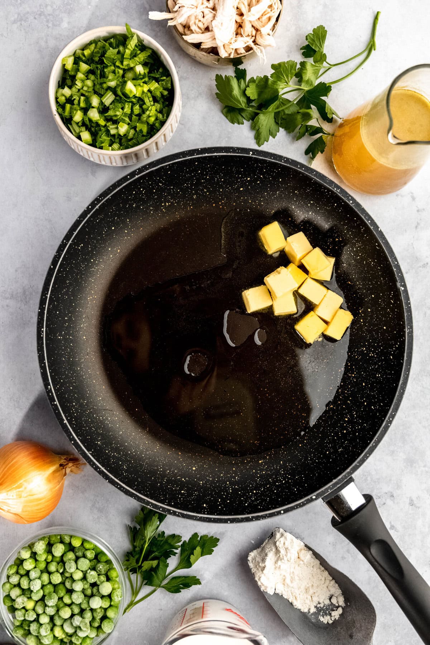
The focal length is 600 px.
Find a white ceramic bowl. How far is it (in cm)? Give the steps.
Pixel: (131, 151)
Edge pixels: (80, 35), (144, 159)
Apparent size = sqrt((144 - 80)**2 + (159 - 35)**2) = 140 px
True size ~ 11.4 cm
Distance from the camera = focal length * true size / apparent size = 600 * 11.4 / 140 = 48.9 cm
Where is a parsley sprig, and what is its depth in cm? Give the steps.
Pixel: (285, 82)
Edge pixels: (229, 121), (375, 48)
Apparent size = sqrt((375 - 229)**2 + (121 - 48)**2) = 163 px
True size ~ 13.8 cm
Distance from the camera = focal length * true size / apparent size = 600 * 13.8 / 163 = 50.8 cm
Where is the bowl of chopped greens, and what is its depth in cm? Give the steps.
Pixel: (115, 95)
Edge pixels: (91, 29), (138, 161)
Apparent size = sqrt((138 - 91)**2 + (161 - 29)**2) = 140 px
True size ~ 11.4 cm
Distance from the camera = focal length * true size / apparent size = 600 * 11.4 / 140 = 48.9 cm
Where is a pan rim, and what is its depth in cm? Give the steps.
Pixel: (168, 162)
Edge pixels: (52, 262), (400, 399)
Apparent size = sqrt((400 - 52)**2 + (399 - 262)**2) = 374 px
True size ~ 30.8 cm
Distance from the camera = focal length * true size / apparent size = 600 * 30.8 / 374 = 49.4 cm
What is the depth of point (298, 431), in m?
0.529
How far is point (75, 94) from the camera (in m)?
0.482
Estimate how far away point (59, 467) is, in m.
0.511
